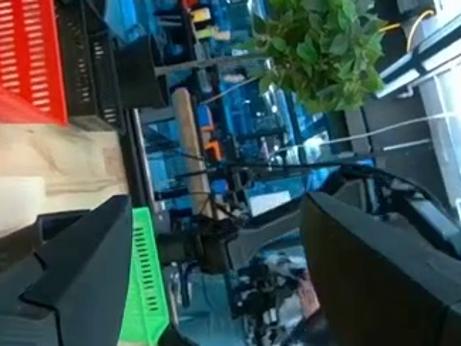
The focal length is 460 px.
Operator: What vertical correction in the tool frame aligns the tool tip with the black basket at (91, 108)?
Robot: 9.6 cm down
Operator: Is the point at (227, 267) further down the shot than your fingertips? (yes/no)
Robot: Yes
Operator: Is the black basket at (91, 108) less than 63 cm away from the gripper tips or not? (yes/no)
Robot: Yes
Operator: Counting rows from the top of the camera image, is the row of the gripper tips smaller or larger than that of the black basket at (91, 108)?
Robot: Larger
